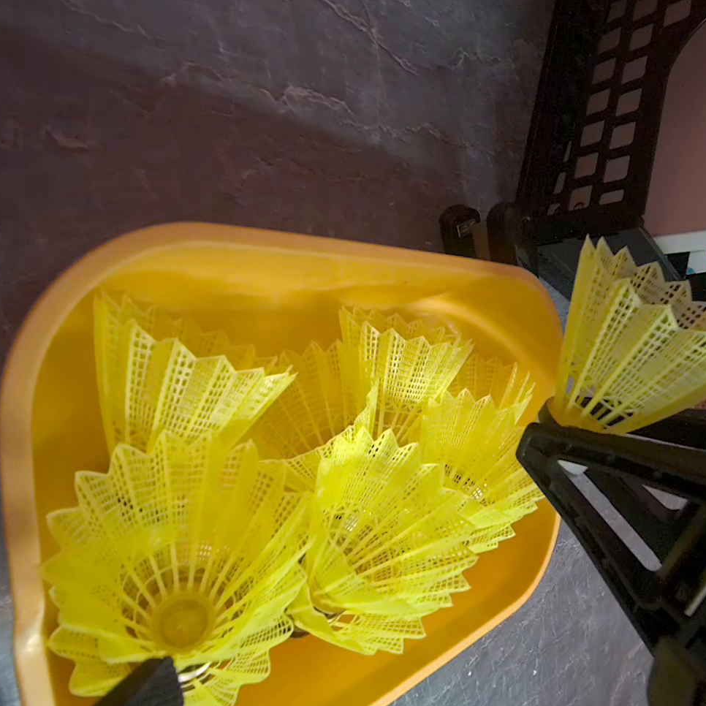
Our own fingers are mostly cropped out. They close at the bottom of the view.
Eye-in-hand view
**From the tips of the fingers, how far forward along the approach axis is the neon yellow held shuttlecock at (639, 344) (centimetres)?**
Ignoring sideways offset, the neon yellow held shuttlecock at (639, 344) is ahead of the fingertips along the gripper's axis by 7.9 cm.

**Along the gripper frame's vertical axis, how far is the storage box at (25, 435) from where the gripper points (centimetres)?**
The up/down move of the end effector in its own frame that lines it up with the storage box at (25, 435) is 3.3 cm up.

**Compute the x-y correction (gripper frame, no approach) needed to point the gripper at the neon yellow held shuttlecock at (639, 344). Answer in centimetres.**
The sideways and vertical offset from the gripper's axis to the neon yellow held shuttlecock at (639, 344) is 6.8 cm right and 3.4 cm up.

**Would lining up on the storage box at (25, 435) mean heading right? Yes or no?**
No.

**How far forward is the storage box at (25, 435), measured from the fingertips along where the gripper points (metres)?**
Along where the gripper points, the separation between its tips and the storage box at (25, 435) is 0.031 m.

